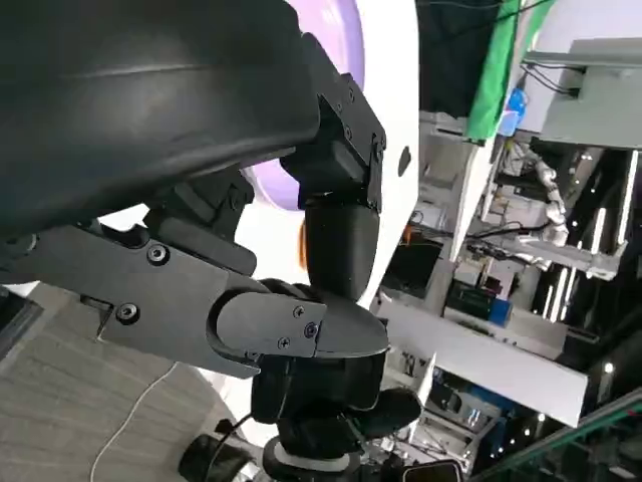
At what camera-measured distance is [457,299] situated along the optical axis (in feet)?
14.680

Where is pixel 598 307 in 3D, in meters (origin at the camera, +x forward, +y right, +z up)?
(4.071, 2.833, -0.682)

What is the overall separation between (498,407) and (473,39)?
157.62 inches

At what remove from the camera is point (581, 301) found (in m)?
4.160

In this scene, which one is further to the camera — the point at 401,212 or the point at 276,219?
the point at 401,212

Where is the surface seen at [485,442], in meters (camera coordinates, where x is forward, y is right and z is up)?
(4.097, 1.660, -2.098)

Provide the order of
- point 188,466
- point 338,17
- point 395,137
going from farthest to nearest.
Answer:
point 188,466, point 395,137, point 338,17

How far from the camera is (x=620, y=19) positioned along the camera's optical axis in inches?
70.27

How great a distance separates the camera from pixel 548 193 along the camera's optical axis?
211.2 cm

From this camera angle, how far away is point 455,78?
3.036 feet

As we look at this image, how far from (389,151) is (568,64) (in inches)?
44.01

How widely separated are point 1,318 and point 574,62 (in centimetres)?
175.5

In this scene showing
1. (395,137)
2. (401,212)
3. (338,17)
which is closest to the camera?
(338,17)

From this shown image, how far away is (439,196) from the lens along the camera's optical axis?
1.413 m

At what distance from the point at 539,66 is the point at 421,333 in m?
2.219

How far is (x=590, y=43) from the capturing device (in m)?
1.378

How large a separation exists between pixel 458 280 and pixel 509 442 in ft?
5.676

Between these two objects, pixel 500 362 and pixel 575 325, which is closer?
pixel 500 362

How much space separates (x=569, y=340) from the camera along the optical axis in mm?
4143

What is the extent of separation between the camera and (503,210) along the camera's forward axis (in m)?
3.322

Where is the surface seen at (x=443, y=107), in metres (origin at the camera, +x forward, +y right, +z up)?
(0.999, 0.298, 0.343)

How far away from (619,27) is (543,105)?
0.431 metres

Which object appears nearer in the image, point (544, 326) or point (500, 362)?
point (500, 362)
